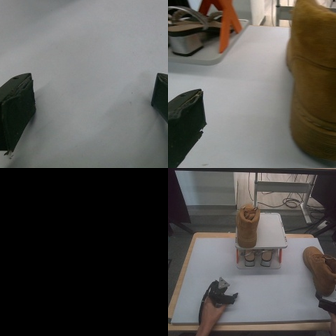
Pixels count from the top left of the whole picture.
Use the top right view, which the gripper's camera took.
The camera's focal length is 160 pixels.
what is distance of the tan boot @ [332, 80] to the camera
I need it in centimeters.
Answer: Maybe 12.0 centimeters.
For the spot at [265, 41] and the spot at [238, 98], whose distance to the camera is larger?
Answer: The more distant is the spot at [265, 41].
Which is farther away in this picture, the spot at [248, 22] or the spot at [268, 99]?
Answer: The spot at [248, 22] is further away.
